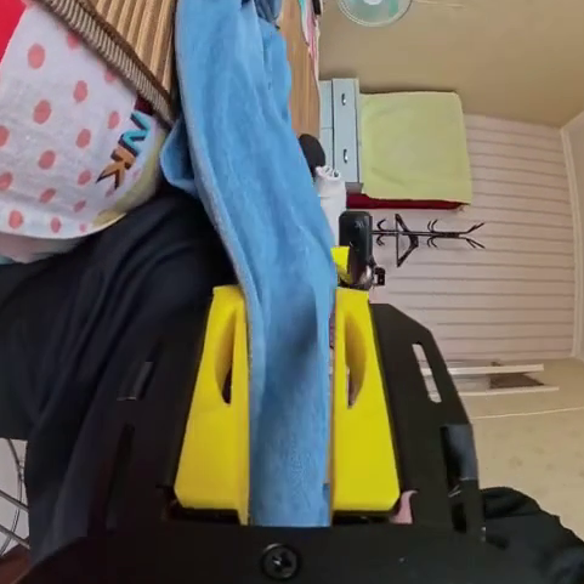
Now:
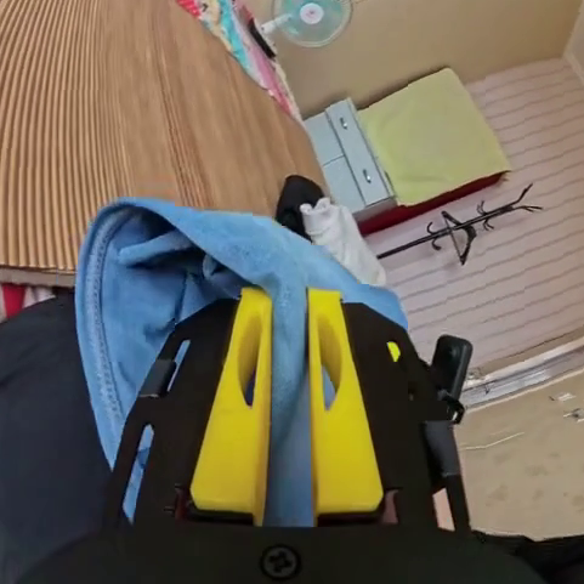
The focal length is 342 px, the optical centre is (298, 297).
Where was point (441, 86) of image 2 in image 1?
[442, 106]
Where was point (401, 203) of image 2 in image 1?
[364, 192]
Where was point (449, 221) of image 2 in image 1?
[399, 225]
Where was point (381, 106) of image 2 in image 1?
[383, 99]
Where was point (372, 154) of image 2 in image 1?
[357, 138]
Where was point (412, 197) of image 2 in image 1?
[376, 191]
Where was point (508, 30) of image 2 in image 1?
[524, 88]
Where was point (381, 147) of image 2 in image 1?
[367, 135]
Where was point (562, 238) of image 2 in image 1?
[489, 278]
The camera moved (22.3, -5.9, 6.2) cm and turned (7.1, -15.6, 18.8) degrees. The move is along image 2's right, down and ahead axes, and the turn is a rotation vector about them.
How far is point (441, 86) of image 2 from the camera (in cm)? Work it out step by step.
Same point in image 1: (442, 106)
Lens distortion: too large to triangulate
Depth ≈ 256.6 cm
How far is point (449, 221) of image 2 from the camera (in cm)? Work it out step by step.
Same point in image 1: (399, 225)
Lens distortion: too large to triangulate
Depth ≈ 289.9 cm
